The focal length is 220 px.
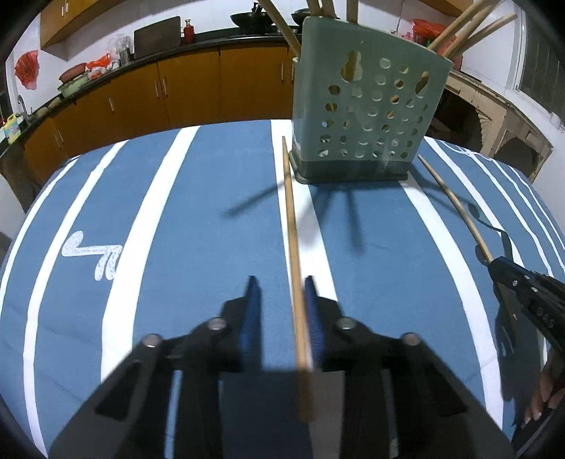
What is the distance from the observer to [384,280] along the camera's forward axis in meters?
0.136

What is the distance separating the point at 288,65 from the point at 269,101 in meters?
0.263

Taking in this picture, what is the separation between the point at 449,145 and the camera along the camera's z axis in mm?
301

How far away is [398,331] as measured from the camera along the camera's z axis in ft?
0.367

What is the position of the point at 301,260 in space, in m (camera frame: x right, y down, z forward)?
(0.013, 0.021, 0.145)

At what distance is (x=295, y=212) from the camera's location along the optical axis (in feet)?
0.568

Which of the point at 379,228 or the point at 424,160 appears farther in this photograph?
the point at 424,160

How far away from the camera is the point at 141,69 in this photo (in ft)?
2.681

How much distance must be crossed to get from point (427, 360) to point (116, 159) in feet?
1.219

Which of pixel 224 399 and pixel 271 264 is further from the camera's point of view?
pixel 271 264

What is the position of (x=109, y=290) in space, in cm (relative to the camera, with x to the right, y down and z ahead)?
(-13.0, 4.5, 12.1)

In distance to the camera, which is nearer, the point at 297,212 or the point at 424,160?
the point at 297,212

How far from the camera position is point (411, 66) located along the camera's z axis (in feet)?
0.351

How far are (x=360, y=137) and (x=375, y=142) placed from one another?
1.7 centimetres

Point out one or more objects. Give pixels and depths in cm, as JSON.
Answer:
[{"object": "green perforated utensil holder", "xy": [367, 106], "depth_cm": 14.0}, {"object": "wooden chopstick", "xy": [291, 226], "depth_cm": 16.3}]

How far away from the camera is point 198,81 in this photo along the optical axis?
981 mm

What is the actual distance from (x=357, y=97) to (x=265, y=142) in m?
0.134

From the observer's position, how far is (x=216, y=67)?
0.935 metres
